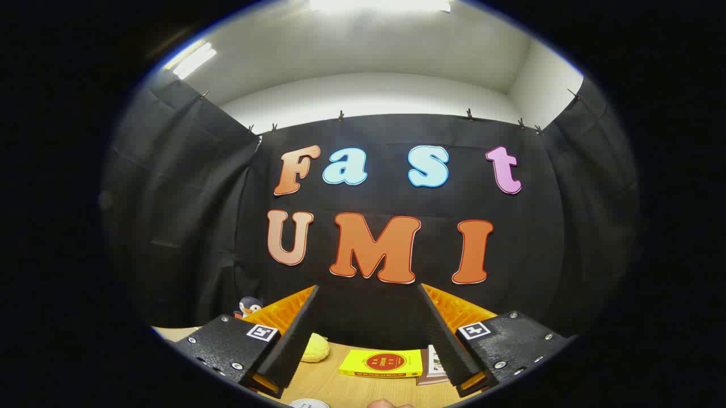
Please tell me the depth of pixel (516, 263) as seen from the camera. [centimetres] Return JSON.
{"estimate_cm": 55.1}
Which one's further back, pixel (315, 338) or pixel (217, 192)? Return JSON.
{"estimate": "pixel (217, 192)"}
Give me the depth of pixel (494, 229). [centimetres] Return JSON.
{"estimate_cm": 61.9}
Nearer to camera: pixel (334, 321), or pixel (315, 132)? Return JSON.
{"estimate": "pixel (334, 321)"}
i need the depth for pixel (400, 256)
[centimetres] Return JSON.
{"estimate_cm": 69.1}
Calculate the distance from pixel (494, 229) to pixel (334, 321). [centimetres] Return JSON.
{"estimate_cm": 80.9}
